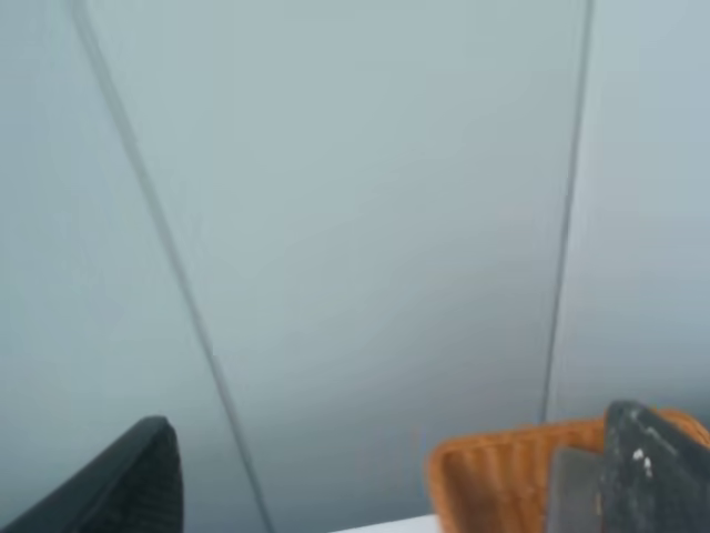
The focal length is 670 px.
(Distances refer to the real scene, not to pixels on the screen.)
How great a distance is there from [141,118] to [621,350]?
0.576 metres

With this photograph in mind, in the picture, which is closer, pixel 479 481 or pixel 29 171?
pixel 29 171

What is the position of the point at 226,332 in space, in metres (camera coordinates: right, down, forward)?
(-0.127, 0.070, 0.677)

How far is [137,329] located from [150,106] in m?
0.237

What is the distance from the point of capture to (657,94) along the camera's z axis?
57.3cm

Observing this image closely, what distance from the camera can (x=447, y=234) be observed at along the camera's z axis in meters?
0.634

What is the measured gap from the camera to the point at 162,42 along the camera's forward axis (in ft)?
1.639

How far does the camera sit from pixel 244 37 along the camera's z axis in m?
0.503

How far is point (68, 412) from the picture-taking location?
2.360 ft

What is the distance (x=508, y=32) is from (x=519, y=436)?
417 mm

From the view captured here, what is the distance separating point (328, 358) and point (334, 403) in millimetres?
75

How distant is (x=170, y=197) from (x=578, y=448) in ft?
1.622

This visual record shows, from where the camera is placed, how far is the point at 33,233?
587 mm

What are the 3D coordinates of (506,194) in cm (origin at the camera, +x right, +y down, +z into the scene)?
(13.9, -6.2, 61.6)

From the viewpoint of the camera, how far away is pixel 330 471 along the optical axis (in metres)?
0.833

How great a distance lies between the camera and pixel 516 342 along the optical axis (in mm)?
748

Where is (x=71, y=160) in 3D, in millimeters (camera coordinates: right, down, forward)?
(-228, -82, 549)

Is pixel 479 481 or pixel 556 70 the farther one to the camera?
pixel 479 481

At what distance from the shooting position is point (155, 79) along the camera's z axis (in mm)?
515

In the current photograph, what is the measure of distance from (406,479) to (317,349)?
0.261 m
